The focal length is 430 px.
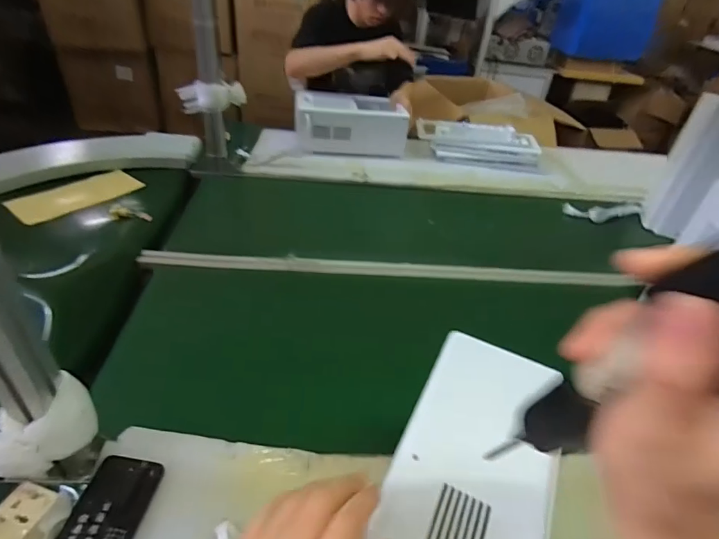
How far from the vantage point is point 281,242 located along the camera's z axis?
1.339m

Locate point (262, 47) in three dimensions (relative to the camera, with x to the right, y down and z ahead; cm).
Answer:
(-45.9, -105.1, 202.6)

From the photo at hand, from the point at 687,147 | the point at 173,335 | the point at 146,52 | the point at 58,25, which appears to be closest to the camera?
the point at 173,335

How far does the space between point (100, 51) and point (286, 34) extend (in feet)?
2.767

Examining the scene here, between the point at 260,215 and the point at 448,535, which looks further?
the point at 260,215

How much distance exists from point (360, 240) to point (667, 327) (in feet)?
4.279

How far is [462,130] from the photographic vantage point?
1524 mm

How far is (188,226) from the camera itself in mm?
1211

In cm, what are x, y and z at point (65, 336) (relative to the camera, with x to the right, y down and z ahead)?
(-47.6, 10.8, 69.4)

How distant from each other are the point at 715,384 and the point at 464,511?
24.9 centimetres

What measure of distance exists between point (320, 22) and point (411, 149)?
1.854 ft

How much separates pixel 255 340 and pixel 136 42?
179.7 cm

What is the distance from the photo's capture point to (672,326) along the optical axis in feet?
0.500

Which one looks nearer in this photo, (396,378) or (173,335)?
(173,335)

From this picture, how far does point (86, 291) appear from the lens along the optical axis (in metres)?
0.758

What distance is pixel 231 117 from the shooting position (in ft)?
7.101

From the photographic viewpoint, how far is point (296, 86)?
2021 mm

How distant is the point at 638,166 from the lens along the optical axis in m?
1.425

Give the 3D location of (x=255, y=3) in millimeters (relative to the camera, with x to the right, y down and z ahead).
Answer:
(-460, -1175, 1893)

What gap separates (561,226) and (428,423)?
3.371 ft

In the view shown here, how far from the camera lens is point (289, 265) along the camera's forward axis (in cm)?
89.3

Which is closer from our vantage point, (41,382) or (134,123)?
(41,382)

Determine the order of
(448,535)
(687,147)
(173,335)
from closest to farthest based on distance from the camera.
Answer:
(448,535)
(173,335)
(687,147)
